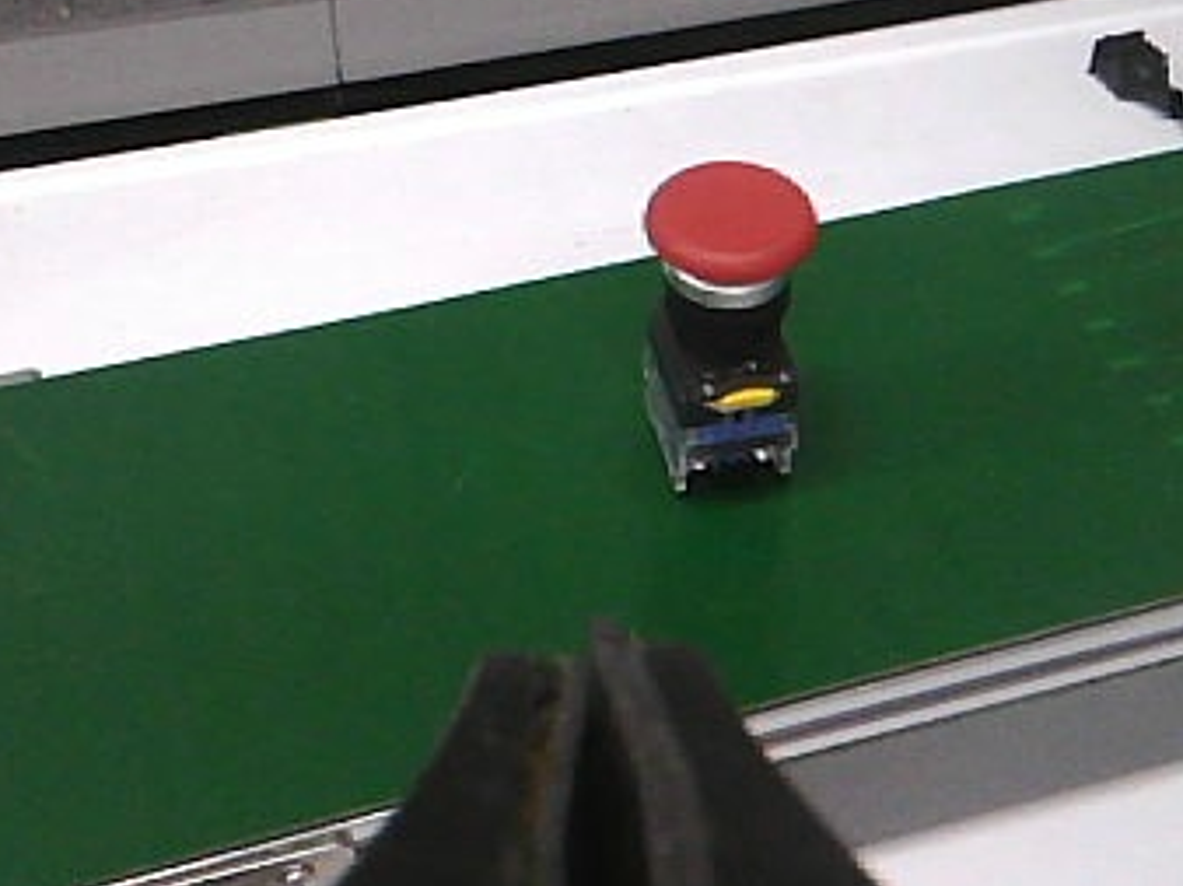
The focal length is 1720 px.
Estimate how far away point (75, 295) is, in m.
0.57
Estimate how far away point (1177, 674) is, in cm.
41.2
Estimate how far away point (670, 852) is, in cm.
8.6
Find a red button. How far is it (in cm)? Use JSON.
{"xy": [726, 222], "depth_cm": 37.2}
